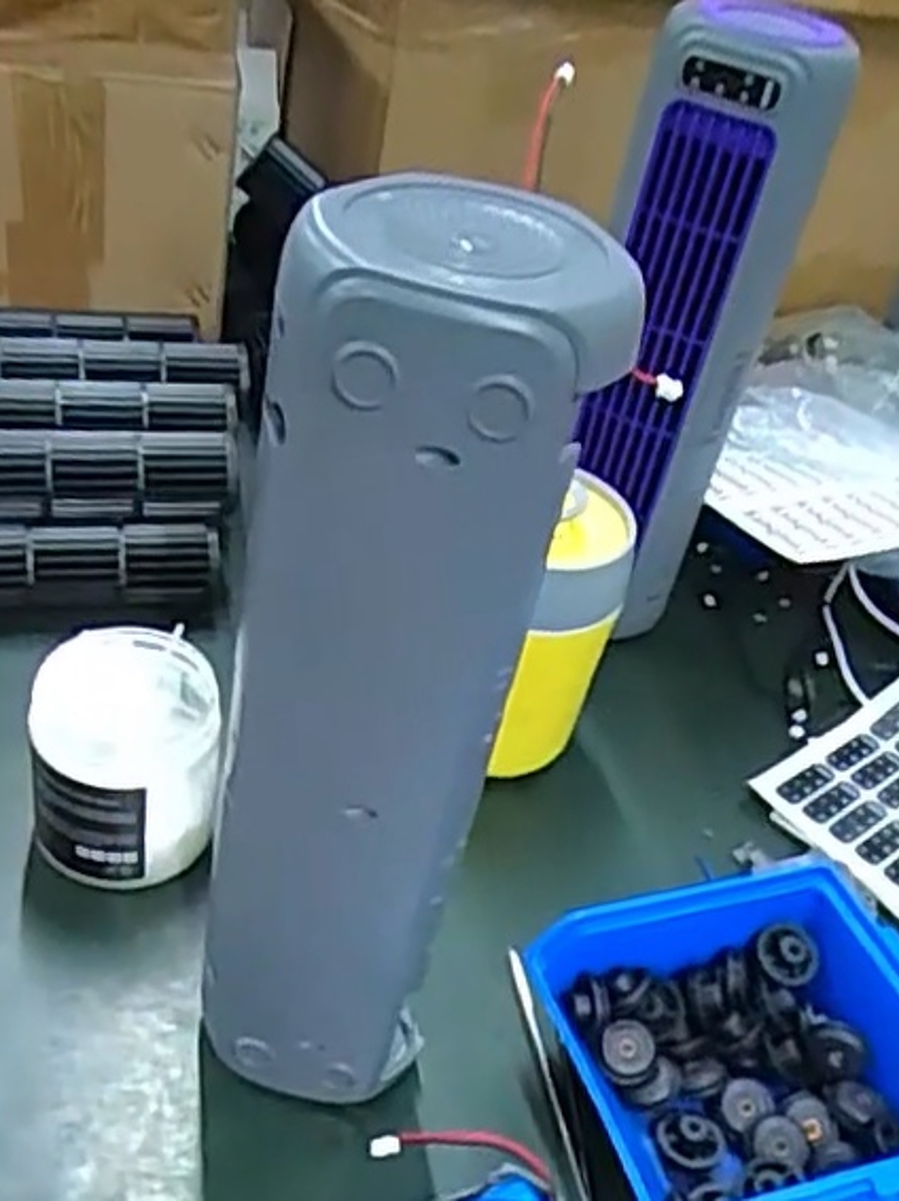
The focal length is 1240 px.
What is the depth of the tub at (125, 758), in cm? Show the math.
Opposite edges: (125, 625), (125, 890)
Actual size ≈ 10.8 cm
Apparent size = 890 − 625 = 265 px
Depth = focal length × actual size ÷ apparent size = 1240 × 10.8 ÷ 265 = 50.5 cm
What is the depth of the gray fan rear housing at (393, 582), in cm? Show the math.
Opposite edges: (486, 180), (300, 1100)
Actual size ≈ 28.5 cm
Apparent size = √((486 − 300)² + (1100 − 180)²) = 939 px
Depth = focal length × actual size ÷ apparent size = 1240 × 28.5 ÷ 939 = 37.6 cm
